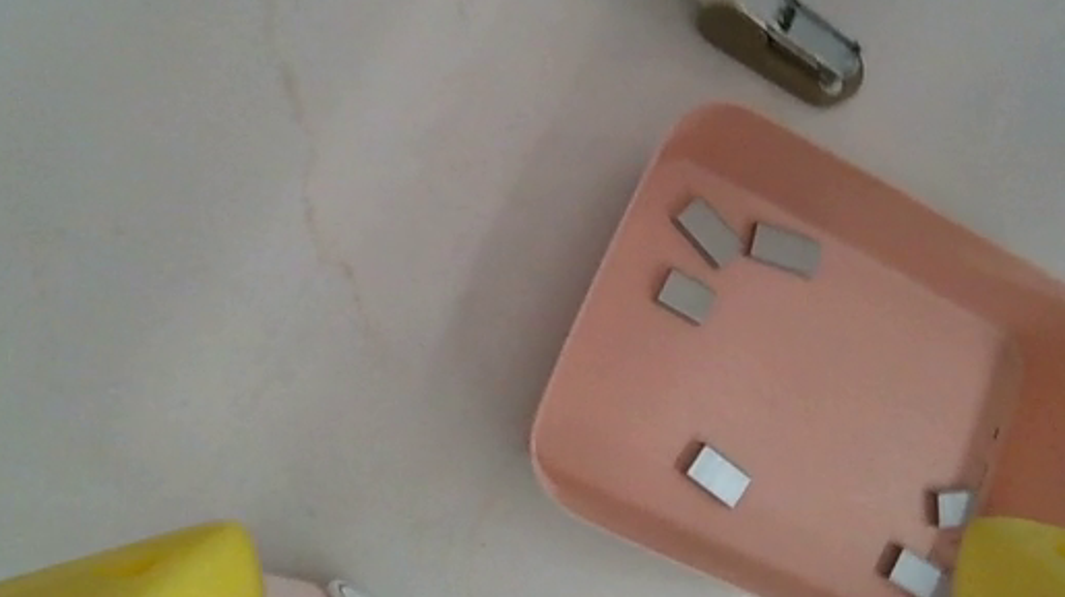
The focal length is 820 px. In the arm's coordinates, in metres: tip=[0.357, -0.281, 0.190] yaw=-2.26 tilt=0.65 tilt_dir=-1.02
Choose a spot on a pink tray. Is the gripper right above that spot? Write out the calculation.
Pink tray: pixel (863, 389)
Where the gripper would land: (482, 455)
Error right in the image ≈ 0.134 m
Error up in the image ≈ 0.018 m
Image right, in the arm's axes = (cos(yaw), sin(yaw)) = (cos(-2.26), sin(-2.26)) = (-0.636, -0.772)
Image up, in the arm's axes = (-sin(yaw), cos(yaw)) = (0.772, -0.636)
Move = error right × image right + error up × image up = 0.134 × (-0.636, -0.772) + 0.018 × (0.772, -0.636) = (-0.071, -0.115) m
Target = tip + move = (0.357, -0.281) + (-0.071, -0.115) = (0.286, -0.396) m
Distance to move = √((-0.071)² + (-0.115)²) = 0.135 m
Lined up (within 0.02 m)? 0.135 ≥ 0.02, so no
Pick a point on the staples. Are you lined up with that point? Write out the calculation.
Staples: pixel (718, 476)
Where the gripper would land: (482, 455)
Error right in the image ≈ 0.077 m
Error up in the image ≈ -0.010 m
Image right, in the arm's axes = (cos(yaw), sin(yaw)) = (cos(-2.26), sin(-2.26)) = (-0.636, -0.772)
Image up, in the arm's axes = (-sin(yaw), cos(yaw)) = (0.772, -0.636)
Move = error right × image right + error up × image up = 0.077 × (-0.636, -0.772) + (-0.010) × (0.772, -0.636) = (-0.057, -0.053) m
Target = tip + move = (0.357, -0.281) + (-0.057, -0.053) = (0.300, -0.334) m
Distance to move = √((-0.057)² + (-0.053)²) = 0.078 m
Lined up (within 0.02 m)? 0.078 ≥ 0.02, so no
